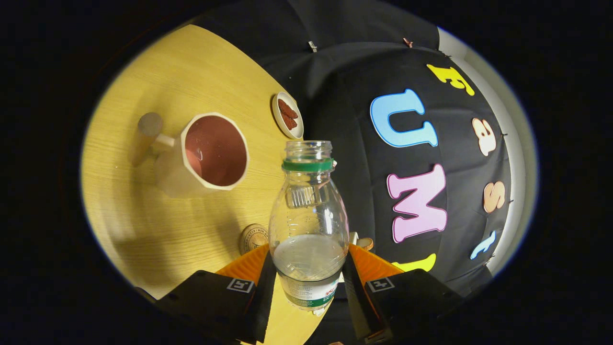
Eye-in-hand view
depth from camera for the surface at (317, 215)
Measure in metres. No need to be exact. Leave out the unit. 0.09
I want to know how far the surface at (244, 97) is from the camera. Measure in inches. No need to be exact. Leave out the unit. 15
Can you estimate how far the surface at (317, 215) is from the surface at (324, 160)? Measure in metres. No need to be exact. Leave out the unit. 0.04
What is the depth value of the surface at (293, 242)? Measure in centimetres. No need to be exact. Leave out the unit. 9
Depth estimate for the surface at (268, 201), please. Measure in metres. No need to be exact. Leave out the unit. 0.38
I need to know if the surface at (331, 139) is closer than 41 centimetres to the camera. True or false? false
